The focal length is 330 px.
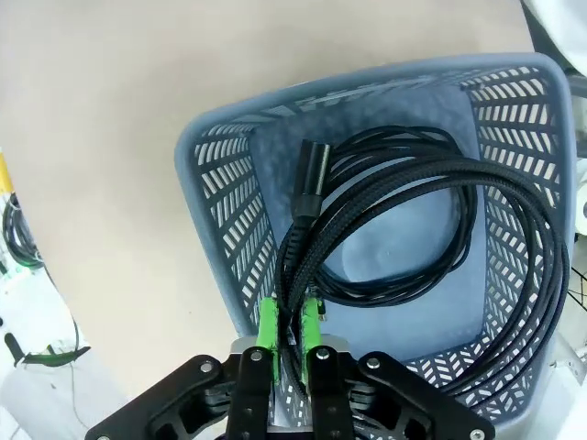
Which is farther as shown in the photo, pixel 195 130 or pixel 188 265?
pixel 188 265

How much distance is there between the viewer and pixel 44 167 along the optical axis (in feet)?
0.972

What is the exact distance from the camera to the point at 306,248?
13.5 centimetres

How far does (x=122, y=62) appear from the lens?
0.256m

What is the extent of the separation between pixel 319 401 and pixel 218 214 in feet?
0.414

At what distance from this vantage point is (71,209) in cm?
31.1

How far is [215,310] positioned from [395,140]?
9.65 inches

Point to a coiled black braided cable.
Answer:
(413,229)

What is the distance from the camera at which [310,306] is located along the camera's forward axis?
0.441 ft

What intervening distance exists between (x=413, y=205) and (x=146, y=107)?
10.14 inches

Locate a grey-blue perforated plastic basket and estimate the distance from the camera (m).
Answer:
[212, 173], 0.186 m

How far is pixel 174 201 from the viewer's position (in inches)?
11.81

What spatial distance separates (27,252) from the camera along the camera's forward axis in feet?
1.568

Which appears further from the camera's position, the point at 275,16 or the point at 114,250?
the point at 114,250

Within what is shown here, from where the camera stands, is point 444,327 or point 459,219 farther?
point 444,327

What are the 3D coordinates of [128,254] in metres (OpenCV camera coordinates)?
(-0.174, 0.030, 0.324)

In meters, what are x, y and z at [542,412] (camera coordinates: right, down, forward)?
(1.643, 1.231, 1.470)

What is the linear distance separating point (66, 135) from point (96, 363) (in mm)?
1813

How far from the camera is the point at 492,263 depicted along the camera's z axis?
282 mm
